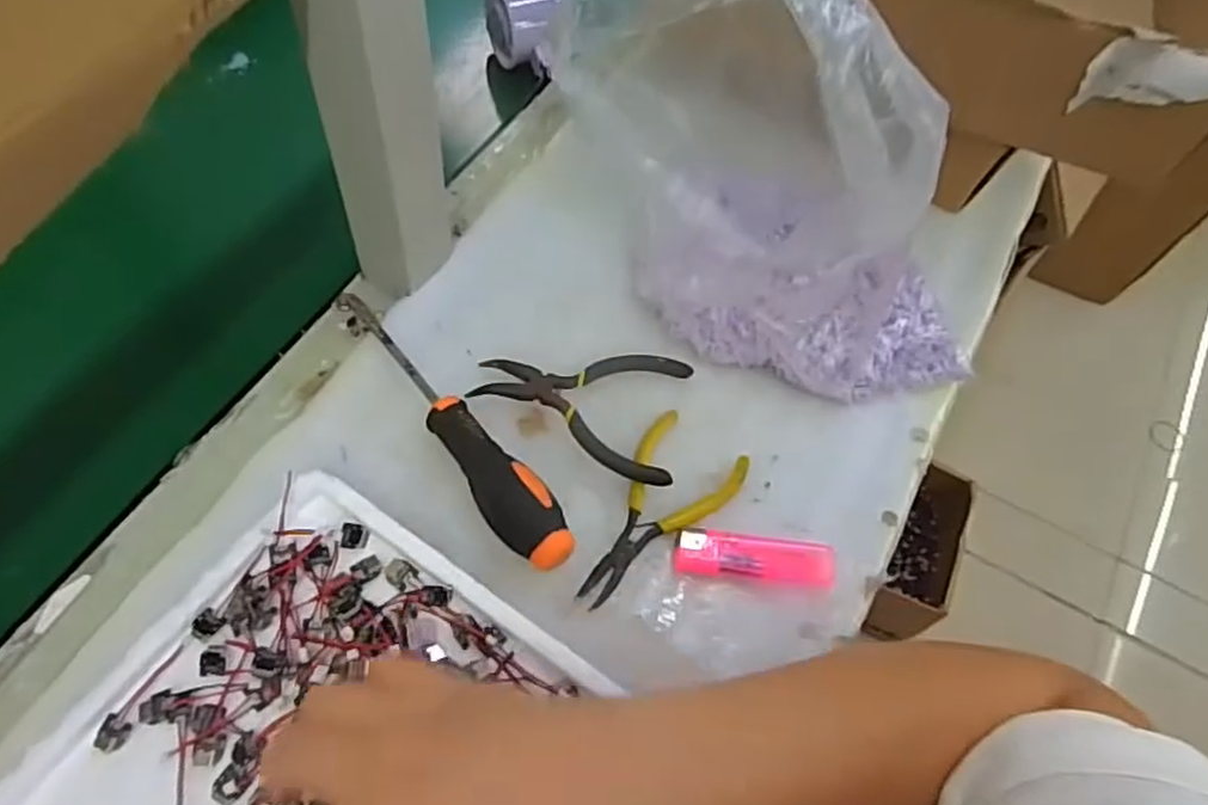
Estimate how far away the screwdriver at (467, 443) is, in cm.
41.9
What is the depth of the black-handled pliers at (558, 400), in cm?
43.6
